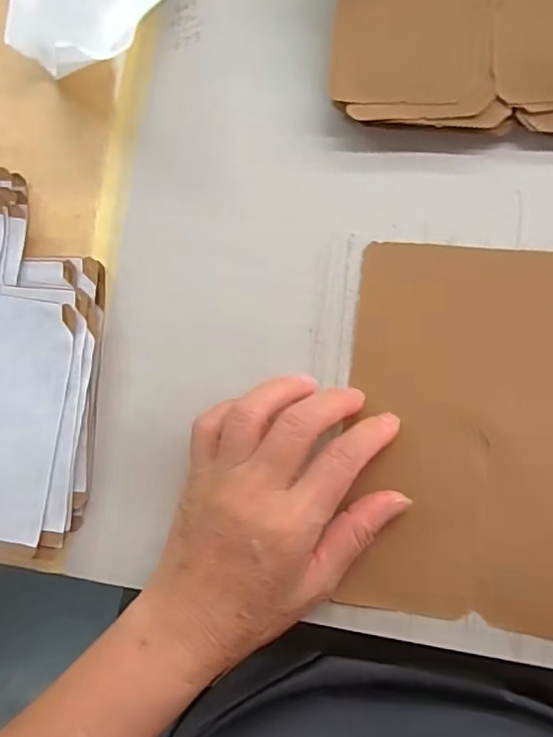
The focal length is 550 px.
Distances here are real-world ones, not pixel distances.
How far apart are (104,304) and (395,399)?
17.5 centimetres

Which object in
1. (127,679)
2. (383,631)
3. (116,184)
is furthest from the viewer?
(116,184)

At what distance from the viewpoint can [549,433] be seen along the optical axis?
0.959ft

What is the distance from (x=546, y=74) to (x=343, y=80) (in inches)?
3.98

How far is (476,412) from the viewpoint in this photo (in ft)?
0.973

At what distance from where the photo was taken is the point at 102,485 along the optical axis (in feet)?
1.042

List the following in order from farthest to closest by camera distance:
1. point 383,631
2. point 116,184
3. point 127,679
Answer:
point 116,184 > point 383,631 > point 127,679

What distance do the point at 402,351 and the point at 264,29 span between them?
0.207 m

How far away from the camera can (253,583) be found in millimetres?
252

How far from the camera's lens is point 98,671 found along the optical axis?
26.2 cm

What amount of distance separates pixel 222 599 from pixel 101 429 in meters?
0.121

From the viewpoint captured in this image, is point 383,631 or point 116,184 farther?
point 116,184

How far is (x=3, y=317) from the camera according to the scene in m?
0.313

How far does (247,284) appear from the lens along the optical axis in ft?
1.026

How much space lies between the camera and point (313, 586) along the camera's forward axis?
0.890 feet

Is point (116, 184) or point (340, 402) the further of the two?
point (116, 184)

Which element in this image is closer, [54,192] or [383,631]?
[383,631]

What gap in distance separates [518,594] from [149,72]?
0.356 metres

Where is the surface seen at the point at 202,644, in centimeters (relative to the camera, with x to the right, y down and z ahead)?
(-3.5, 12.8, 25.8)

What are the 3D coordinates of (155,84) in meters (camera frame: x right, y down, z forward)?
(-0.073, -0.170, 0.328)

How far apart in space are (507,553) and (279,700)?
154 mm

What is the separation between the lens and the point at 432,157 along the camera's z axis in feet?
1.009

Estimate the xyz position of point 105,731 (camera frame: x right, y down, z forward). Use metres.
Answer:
(-0.077, 0.162, 0.248)
